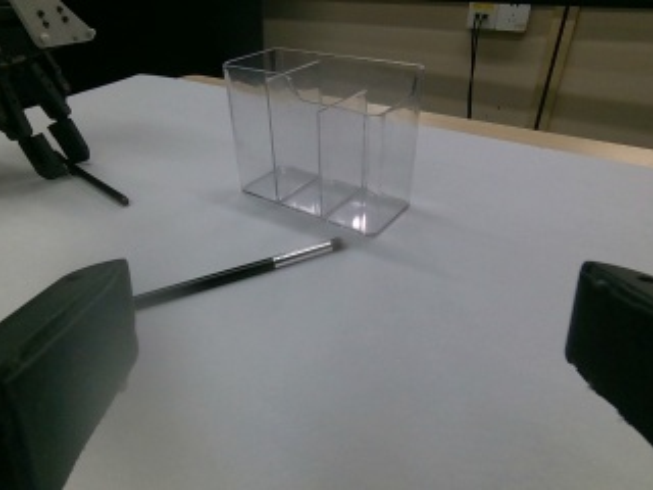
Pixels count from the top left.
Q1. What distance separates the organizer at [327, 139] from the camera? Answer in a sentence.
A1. The range from the camera to the organizer at [327, 139] is 0.280m.

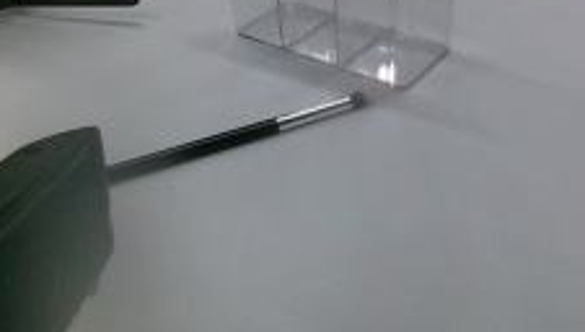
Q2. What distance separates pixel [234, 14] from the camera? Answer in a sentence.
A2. The range from the camera to pixel [234, 14] is 0.348m.

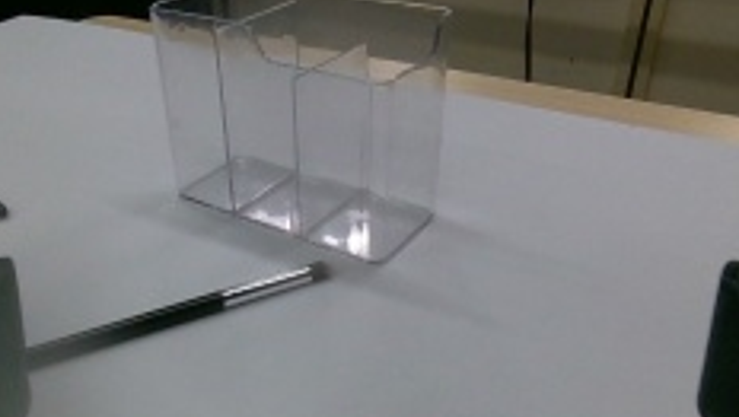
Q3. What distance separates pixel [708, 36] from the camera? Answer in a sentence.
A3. The range from the camera to pixel [708, 36] is 1.408m.

